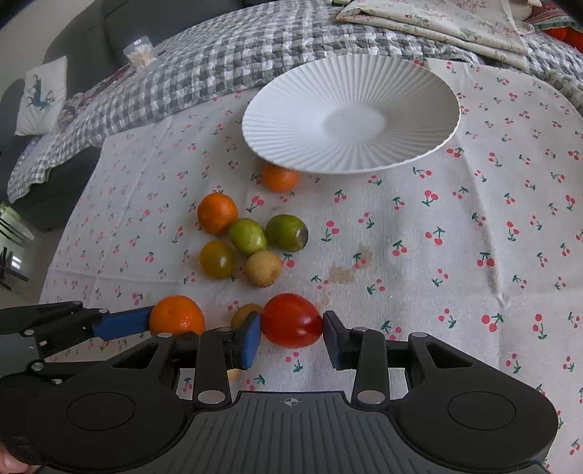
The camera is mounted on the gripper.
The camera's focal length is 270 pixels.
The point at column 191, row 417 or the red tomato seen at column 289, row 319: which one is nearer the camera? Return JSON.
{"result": "point at column 191, row 417"}

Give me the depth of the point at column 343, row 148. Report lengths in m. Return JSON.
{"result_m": 0.235}

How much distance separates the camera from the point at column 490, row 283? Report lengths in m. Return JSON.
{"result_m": 0.154}

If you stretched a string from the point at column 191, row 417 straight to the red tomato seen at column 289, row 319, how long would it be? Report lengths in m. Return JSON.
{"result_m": 0.087}

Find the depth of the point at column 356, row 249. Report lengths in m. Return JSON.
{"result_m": 0.199}

